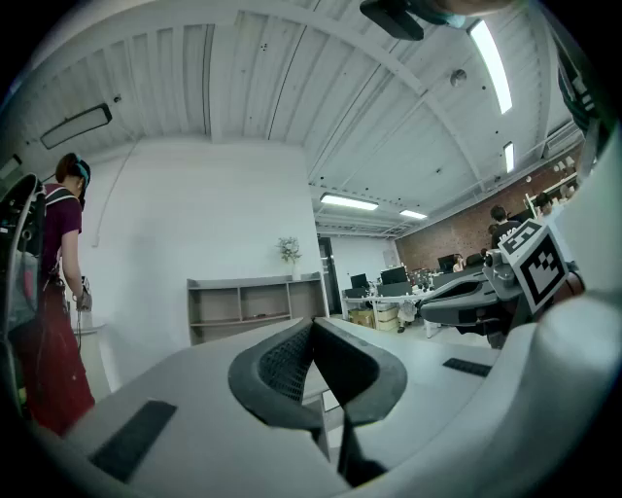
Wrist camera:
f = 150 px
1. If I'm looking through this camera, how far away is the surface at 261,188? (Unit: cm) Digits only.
126
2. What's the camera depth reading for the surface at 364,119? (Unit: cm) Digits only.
136
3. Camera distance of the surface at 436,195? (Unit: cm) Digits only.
322
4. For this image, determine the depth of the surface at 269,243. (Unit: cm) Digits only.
116
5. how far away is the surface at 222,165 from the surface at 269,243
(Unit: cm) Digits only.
90
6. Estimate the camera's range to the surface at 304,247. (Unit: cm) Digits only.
127
